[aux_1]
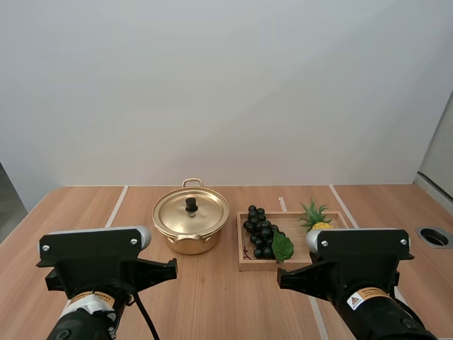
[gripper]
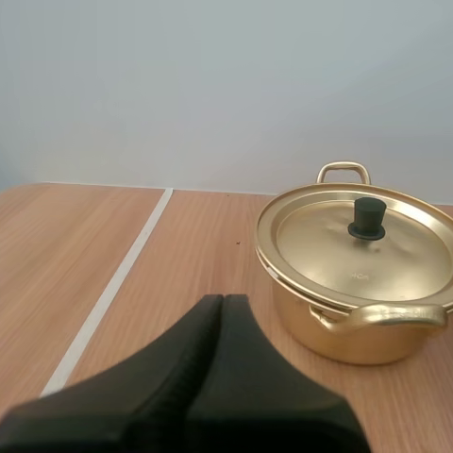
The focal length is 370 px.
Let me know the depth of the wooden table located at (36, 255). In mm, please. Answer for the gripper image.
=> 368
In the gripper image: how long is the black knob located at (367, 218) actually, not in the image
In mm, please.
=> 33
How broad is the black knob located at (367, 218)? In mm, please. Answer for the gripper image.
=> 21
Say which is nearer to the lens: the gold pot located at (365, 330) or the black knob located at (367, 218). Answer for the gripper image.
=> gold pot
